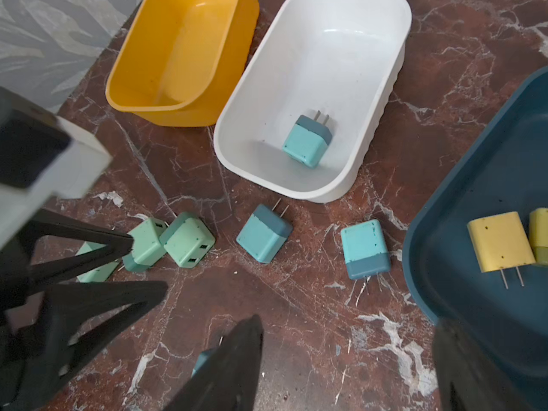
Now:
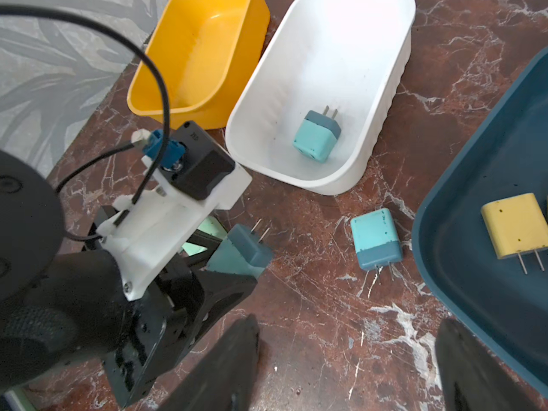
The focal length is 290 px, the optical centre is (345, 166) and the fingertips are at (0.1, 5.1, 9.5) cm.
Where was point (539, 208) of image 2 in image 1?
[522, 226]
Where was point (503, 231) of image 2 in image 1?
[487, 248]
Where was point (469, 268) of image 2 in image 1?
[454, 281]
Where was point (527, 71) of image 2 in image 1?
[519, 92]
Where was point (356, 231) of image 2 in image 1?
[346, 242]
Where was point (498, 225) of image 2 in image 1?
[483, 241]
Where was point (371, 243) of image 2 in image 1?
[361, 254]
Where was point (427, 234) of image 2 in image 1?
[415, 247]
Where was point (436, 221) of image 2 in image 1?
[425, 234]
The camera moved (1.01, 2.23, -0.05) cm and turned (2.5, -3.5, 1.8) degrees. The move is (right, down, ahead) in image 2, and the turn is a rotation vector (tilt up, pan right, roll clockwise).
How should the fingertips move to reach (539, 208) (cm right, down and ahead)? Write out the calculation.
Match in image 1: (522, 226)
Lens distortion: small
With the camera's turn undone = (522, 226) rotated by (-2.5, 3.5, -1.8) degrees = (551, 236)
Disparity in y = 236 − 208 = 28 px
Pixels from centre = 236 − 166 = 70 px
Depth = (focal length × move down − pixels from centre × move ahead) / disparity = (290 × 2.23 − 70 × (-0.05)) / 28 = (646.7 − (-3.5)) / 28 = 650.2 / 28 = 23.2 cm
Right of the camera ≈ 15.6 cm
Down from the camera ≈ 3.2 cm
Offset = (right, down, depth) − fingertips = (15.6, 3.2, 23.2) − (0.1, 5.1, 9.5) = (15.5, -1.9, 13.7) cm
Is that point where the fingertips would close? no
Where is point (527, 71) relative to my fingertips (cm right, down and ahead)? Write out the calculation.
Match in image 1: (519, 92)
Lens distortion: small
With the camera's turn undone = (519, 92) rotated by (-2.5, 3.5, -1.8) degrees = (540, 97)
Disparity in y = 97 − 71 = 26 px
Pixels from centre = 97 − 166 = -69 px
Depth = (focal length × move down − pixels from centre × move ahead) / disparity = (290 × 2.23 − (-69) × (-0.05)) / 26 = (646.7 − 3.45) / 26 = 643.25 / 26 = 24.7 cm
Right of the camera ≈ 15.6 cm
Down from the camera ≈ -7.6 cm
Offset = (right, down, depth) − fingertips = (15.6, -7.6, 24.7) − (0.1, 5.1, 9.5) = (15.5, -12.7, 15.2) cm
Is that point where the fingertips would close? no
